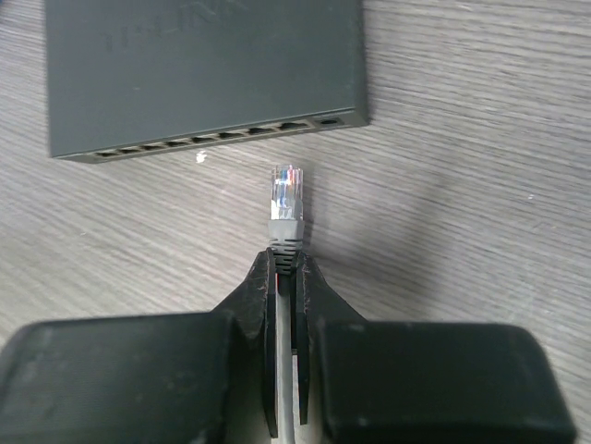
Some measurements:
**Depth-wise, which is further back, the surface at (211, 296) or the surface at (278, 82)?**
the surface at (211, 296)

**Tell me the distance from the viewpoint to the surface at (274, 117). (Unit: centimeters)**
13.5cm

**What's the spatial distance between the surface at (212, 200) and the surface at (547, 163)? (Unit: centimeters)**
13.8cm

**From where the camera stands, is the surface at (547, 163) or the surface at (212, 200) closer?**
the surface at (547, 163)

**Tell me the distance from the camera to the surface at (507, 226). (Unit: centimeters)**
12.9cm

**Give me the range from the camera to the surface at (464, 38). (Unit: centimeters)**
13.4cm

